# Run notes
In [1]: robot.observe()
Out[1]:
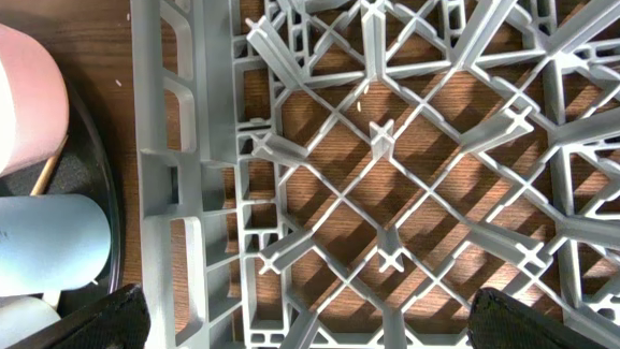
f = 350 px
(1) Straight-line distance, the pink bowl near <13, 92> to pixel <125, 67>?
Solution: 3.2 inches.
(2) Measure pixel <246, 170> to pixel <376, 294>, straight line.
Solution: 4.9 inches.
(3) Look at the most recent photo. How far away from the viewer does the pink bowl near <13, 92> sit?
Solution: 8.6 inches.
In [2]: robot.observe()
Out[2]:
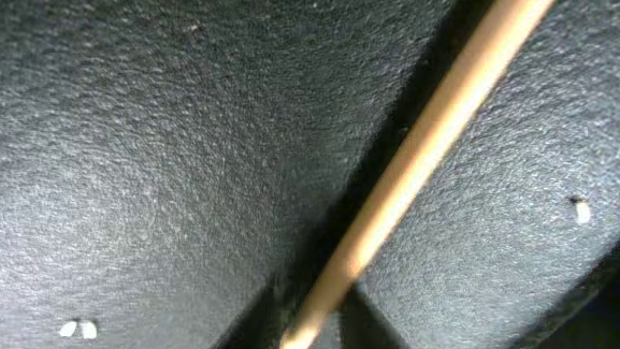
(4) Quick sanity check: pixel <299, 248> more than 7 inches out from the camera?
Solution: No.
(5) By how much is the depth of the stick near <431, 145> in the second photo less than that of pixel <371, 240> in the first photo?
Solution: 6.7 inches.
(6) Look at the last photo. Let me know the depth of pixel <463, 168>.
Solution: 3.0 inches.
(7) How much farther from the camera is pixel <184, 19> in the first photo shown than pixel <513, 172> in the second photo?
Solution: 4.6 inches.
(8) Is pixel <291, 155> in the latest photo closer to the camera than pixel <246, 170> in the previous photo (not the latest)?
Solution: Yes.
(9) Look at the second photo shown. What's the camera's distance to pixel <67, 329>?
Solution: 4.2 inches.
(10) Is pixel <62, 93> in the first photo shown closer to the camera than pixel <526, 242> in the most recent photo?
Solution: No.
